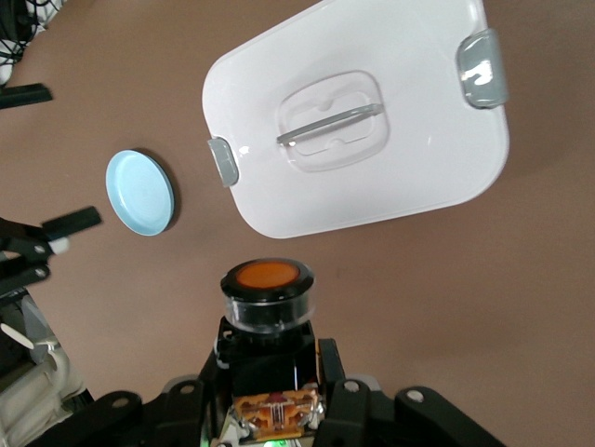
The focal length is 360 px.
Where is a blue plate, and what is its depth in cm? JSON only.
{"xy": [137, 183], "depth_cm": 76.6}
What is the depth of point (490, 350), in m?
0.567
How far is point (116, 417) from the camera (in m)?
0.100
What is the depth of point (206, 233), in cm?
73.6
